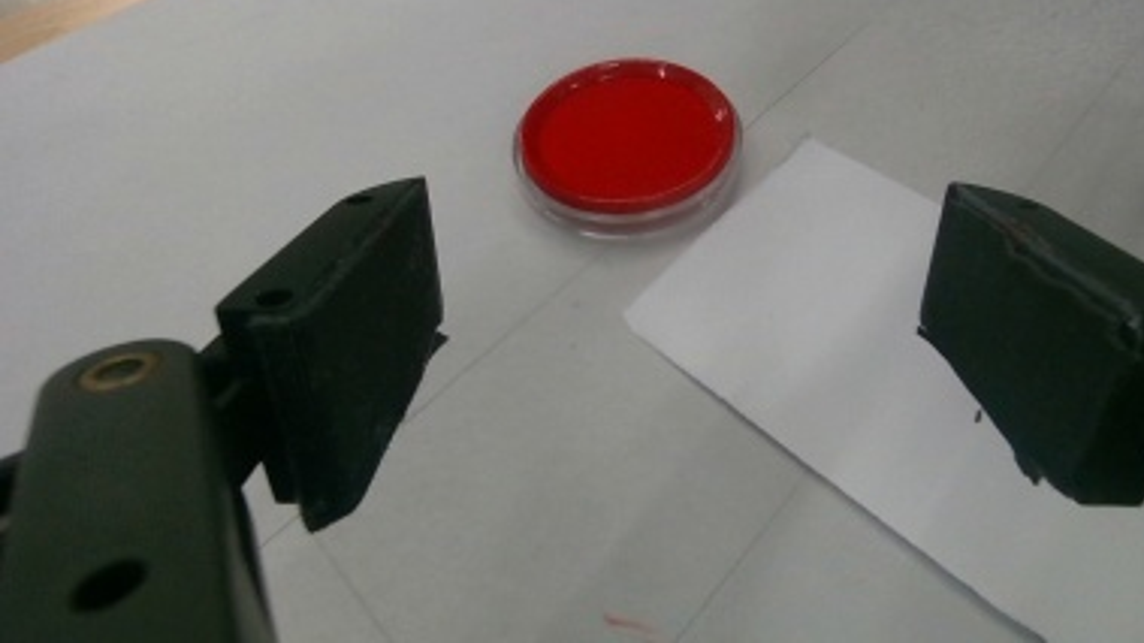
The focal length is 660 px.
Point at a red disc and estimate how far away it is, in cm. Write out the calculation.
Location: (629, 128)
Endpoints: (520, 137), (734, 137)
Span in the image = 734 − 520 = 214 px
Physical span ≈ 7.3 cm
Distance from the camera = focal length × physical span ÷ span in the image = 660 × 7.3 ÷ 214 = 22.5 cm
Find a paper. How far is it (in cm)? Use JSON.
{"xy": [780, 312], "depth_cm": 19.3}
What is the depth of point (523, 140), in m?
0.222
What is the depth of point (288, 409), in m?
0.069
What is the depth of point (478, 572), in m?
0.155
